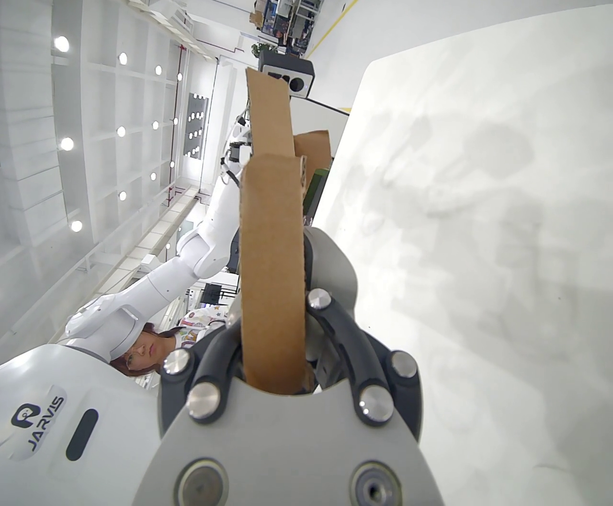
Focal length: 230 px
**Could you estimate how much farther point x=190, y=144 is from the camera than point x=258, y=226 in feet? A rough figure will do.**
Relative to the camera, point x=190, y=144 is deeper than point x=258, y=226 by 20 ft.

**Is point x=137, y=176 nearer to the point the photo was taken from than point x=440, y=349?**
no

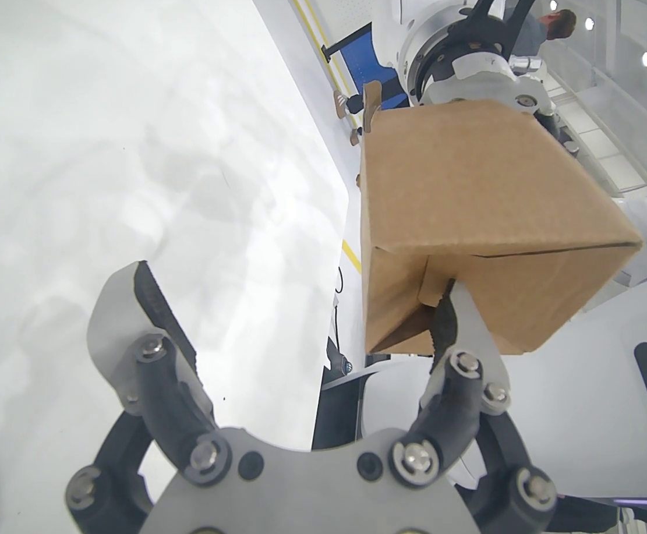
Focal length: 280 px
**Could you estimate how much farther point x=331, y=183 is from the camera than point x=457, y=200 in feet? A rough figure will do.**
Relative to the camera, point x=331, y=183 is deeper than point x=457, y=200 by 2 ft.

**Is point x=99, y=417 nearer to the point the photo was taken from than point x=442, y=513?**
no

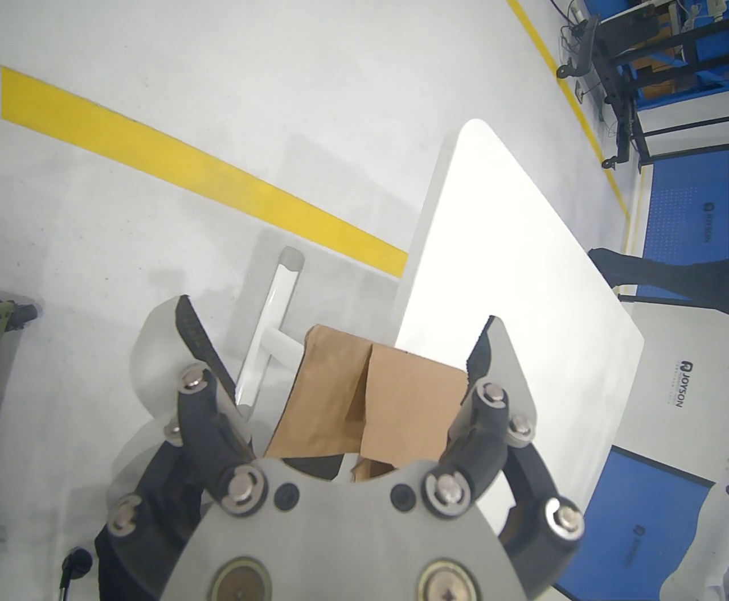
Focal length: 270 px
**Could you estimate how much farther point x=636, y=218 is from the camera than point x=88, y=555 in feet? A rough figure will do.**
Relative to the camera, point x=636, y=218 is deeper than point x=88, y=555 by 7 ft.

**Is point x=388, y=156 nearer to the point the photo was taken from than point x=598, y=532?**
yes

